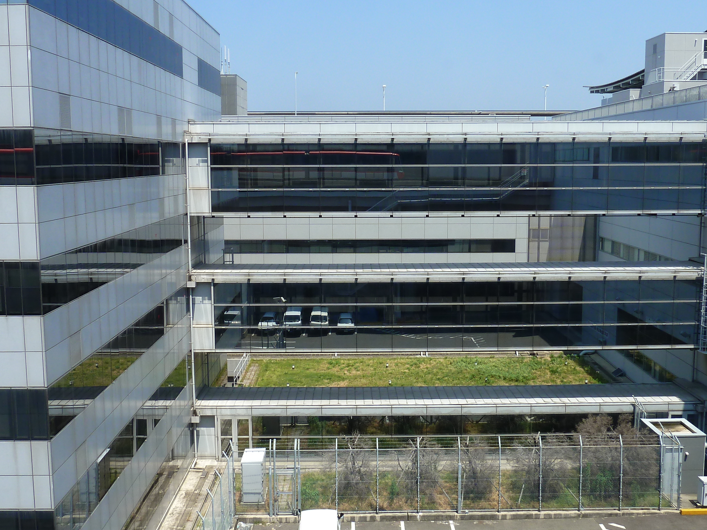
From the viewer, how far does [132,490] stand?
62.7 ft

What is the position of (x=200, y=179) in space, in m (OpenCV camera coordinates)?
(-5.19, -2.90, 24.23)

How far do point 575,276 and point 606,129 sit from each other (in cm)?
516

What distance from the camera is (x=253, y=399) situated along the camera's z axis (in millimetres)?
25279

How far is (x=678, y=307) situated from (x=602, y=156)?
247 inches

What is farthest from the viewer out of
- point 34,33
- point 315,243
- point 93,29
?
point 315,243

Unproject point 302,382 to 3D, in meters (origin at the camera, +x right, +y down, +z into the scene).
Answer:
(-2.31, 5.31, 32.42)

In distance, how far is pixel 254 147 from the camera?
2420 cm

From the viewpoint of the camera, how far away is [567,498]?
21937 mm

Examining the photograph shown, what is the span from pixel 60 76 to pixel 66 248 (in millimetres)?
3526

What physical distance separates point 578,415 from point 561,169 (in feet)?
28.2

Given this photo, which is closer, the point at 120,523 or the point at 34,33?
the point at 34,33

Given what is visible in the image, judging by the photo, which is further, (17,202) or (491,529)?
(491,529)

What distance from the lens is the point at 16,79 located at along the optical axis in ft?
44.0

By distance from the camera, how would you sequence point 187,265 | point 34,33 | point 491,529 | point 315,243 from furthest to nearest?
point 315,243 → point 187,265 → point 491,529 → point 34,33

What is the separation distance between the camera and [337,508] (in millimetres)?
21663

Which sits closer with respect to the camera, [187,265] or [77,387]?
[77,387]

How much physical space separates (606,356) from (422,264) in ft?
38.1

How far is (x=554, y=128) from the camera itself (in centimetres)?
2402

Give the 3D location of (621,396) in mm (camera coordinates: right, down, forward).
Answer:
(9531, 4663, 25421)

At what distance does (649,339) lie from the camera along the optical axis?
26.2 metres

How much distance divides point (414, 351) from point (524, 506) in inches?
244

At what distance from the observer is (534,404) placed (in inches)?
974
